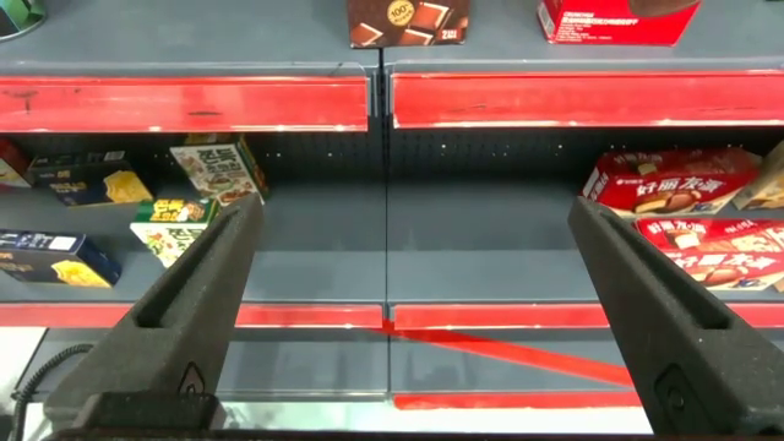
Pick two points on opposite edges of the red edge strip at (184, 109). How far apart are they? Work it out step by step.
Actual size ≈ 4.1 cm
Edge pixels: (184, 79), (184, 132)
Apparent size = 132 - 79 = 53 px
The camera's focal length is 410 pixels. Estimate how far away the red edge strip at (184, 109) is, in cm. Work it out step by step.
Depth = focal length · actual size / apparent size = 410 · 4.1 / 53 = 31.7 cm
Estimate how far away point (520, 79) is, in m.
0.31
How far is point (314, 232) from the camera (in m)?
0.73
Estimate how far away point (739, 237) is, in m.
0.71
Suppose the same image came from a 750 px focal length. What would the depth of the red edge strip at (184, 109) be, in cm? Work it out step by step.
Depth = focal length · actual size / apparent size = 750 · 4.1 / 53 = 58.0 cm
